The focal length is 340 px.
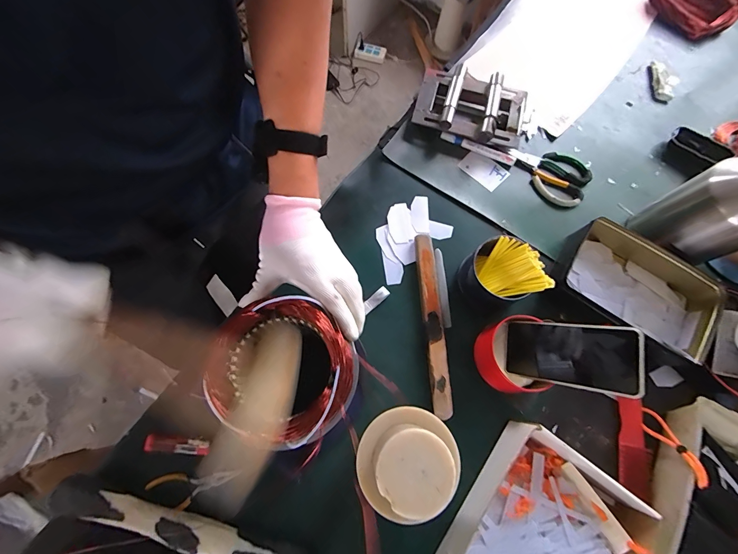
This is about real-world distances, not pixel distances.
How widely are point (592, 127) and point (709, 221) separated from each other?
0.312 metres

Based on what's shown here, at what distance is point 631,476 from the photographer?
0.469 metres

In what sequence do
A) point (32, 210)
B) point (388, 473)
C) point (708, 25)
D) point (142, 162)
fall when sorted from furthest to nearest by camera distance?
point (708, 25), point (388, 473), point (142, 162), point (32, 210)

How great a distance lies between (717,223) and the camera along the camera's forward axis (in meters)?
0.466

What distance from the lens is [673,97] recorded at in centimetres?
71.9

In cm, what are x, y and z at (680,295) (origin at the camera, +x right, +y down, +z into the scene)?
(51.9, 3.0, 56.0)

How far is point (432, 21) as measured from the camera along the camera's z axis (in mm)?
1815

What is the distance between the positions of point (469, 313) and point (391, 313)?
5.03 inches

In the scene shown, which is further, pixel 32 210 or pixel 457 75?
pixel 457 75

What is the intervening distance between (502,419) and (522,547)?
0.149m

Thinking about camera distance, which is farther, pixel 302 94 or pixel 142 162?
pixel 302 94

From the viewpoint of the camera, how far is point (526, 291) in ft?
1.575

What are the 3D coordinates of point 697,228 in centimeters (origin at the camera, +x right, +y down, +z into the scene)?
(47.9, -7.1, 49.1)

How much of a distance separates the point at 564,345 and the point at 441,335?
13.50 inches

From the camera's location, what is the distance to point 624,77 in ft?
2.398

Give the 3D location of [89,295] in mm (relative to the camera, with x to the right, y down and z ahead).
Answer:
(-222, 14, 268)

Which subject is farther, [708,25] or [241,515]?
[708,25]

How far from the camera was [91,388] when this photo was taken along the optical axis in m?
1.186

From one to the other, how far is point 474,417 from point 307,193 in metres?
0.415

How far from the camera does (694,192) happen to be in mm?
501

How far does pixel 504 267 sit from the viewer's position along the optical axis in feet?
1.658

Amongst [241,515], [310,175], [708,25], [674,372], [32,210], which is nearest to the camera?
[32,210]

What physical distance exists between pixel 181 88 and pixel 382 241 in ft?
1.192
